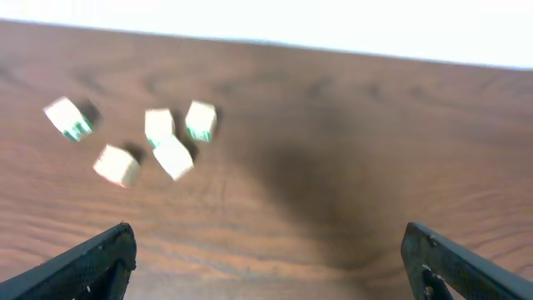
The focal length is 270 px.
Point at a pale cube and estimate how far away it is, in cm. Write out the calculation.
Location: (158, 117)
Opposite edges: (145, 128), (174, 128)
Size in pixels = 174 − 145 = 29 px
Actual size ≈ 3.6 cm
Distance from the camera = focal length × actual size ÷ size in pixels = 270 × 3.6 ÷ 29 = 33.5 cm
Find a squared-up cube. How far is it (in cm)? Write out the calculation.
Location: (71, 123)
Opposite edges: (58, 129), (79, 110)
Size in pixels = √((79 − 58)² + (129 − 110)²) = 28 px
Actual size ≈ 3.2 cm
Distance from the camera = focal length × actual size ÷ size in pixels = 270 × 3.2 ÷ 28 = 30.9 cm
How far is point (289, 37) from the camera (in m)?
0.438
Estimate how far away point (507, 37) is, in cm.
42.0
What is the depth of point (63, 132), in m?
0.324
